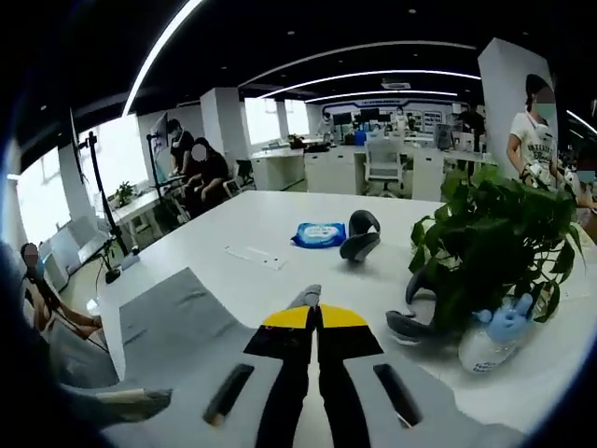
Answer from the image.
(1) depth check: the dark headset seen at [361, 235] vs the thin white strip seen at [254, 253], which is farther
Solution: The thin white strip
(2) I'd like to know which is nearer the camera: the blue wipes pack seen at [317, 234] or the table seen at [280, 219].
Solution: The blue wipes pack
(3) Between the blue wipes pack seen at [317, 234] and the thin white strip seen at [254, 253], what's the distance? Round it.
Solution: Roughly 22 centimeters
